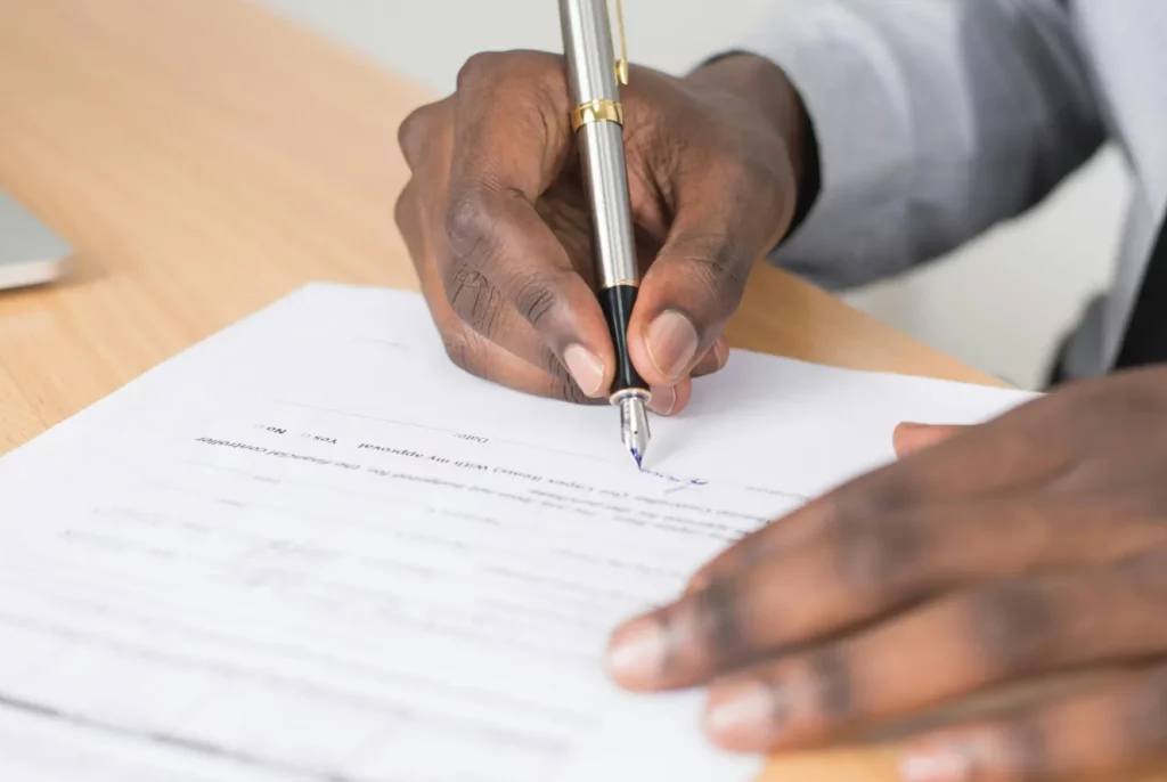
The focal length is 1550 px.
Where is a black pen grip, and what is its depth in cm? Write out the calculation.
Position in the image: (619, 334)
Endpoints: (615, 285), (627, 388)
Apparent size = sqrt((627 - 615)^2 + (388 - 285)^2) = 104 px
Real size ≈ 2.1 cm
Distance from the camera = focal length * real size / apparent size = 1550 * 2.1 / 104 = 31.3 cm
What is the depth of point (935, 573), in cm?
24.9
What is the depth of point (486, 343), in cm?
34.4
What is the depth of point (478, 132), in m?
0.347
